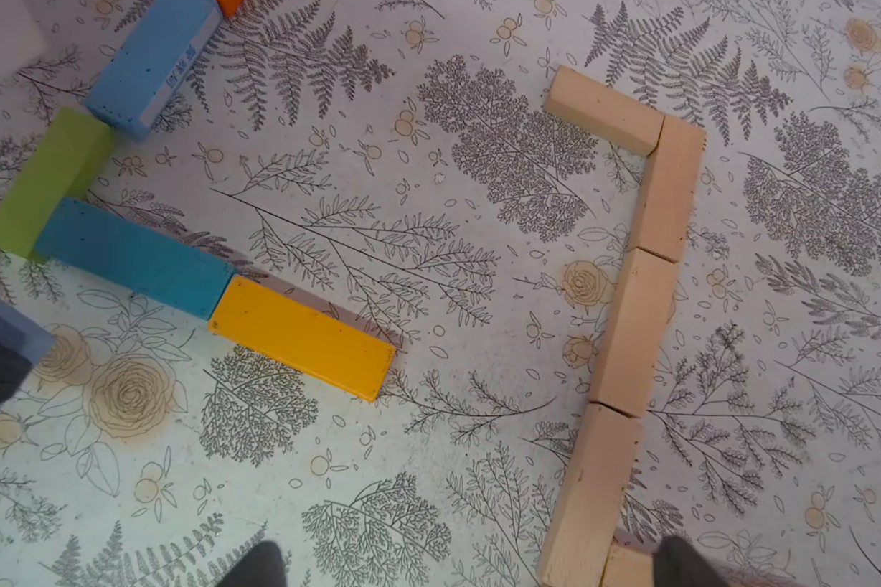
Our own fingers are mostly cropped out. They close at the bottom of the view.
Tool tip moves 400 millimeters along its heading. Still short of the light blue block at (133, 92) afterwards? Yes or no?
no
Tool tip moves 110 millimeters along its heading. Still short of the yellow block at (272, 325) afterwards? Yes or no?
yes
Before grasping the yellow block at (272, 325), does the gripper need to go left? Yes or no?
yes
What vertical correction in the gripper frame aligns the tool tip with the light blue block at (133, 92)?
up by 64 millimeters
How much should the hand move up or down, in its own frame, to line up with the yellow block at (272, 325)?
down by 34 millimeters
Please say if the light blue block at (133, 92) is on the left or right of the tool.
left
